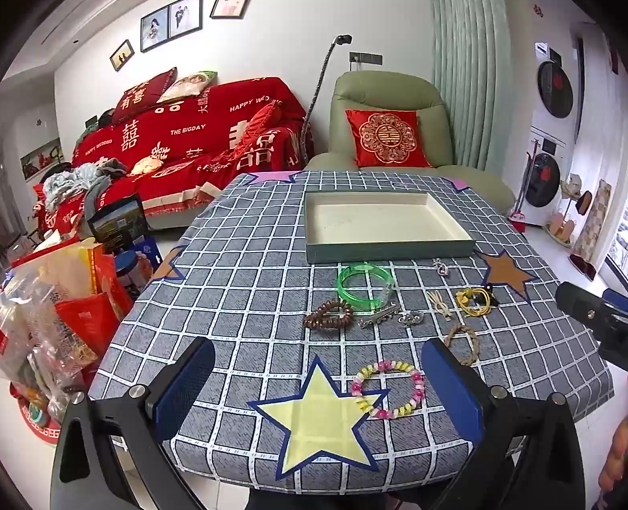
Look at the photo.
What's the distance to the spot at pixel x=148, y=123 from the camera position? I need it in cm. 145.7 centimetres
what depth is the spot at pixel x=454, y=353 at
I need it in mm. 227 millimetres
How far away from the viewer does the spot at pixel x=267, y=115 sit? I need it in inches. 44.2 inches
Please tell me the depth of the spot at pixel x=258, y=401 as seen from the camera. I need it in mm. 199 millimetres
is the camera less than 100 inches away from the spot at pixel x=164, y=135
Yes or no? yes
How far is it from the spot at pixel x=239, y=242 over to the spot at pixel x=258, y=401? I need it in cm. 28.2 centimetres
